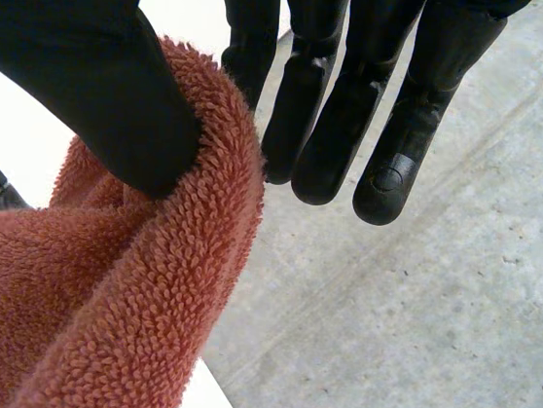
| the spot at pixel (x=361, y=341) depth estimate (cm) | 70.8 |
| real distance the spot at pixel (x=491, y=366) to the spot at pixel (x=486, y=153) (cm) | 38.8 |
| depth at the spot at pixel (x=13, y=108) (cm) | 71.5 |
